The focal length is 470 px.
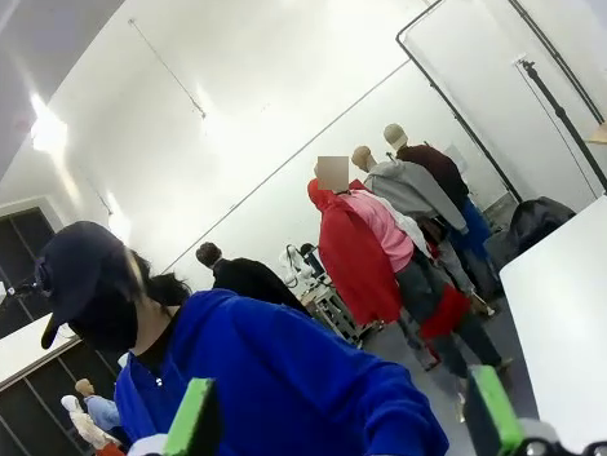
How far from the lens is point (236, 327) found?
2.784 feet

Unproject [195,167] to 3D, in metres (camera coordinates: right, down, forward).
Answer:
(-1.421, -0.803, 5.989)

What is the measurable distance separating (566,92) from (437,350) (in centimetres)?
235.8

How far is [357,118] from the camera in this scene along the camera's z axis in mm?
5444

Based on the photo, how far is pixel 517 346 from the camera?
251.4 centimetres

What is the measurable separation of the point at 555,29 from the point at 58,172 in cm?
675.5

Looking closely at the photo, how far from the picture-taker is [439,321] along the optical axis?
234.5 centimetres

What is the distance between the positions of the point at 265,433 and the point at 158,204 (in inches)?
229.38

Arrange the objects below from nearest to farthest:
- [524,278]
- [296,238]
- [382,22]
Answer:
[524,278], [382,22], [296,238]

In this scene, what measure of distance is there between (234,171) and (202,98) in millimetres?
1046

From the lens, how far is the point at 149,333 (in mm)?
848

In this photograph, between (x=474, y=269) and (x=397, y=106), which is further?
(x=397, y=106)

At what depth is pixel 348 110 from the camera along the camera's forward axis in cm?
543.5

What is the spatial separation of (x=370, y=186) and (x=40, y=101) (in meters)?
2.198

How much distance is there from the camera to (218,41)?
5.579m

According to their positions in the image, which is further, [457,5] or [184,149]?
[184,149]

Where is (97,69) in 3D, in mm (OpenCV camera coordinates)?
(-2968, -2296, 5995)

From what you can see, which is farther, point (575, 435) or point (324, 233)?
point (324, 233)

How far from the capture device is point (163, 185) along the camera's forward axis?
6.147 meters

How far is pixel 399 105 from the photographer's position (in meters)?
5.302

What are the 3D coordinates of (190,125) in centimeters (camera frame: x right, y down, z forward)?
(-148.6, -134.2, 590.0)

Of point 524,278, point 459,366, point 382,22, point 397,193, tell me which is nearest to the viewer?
point 524,278

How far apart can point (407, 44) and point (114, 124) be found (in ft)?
14.448
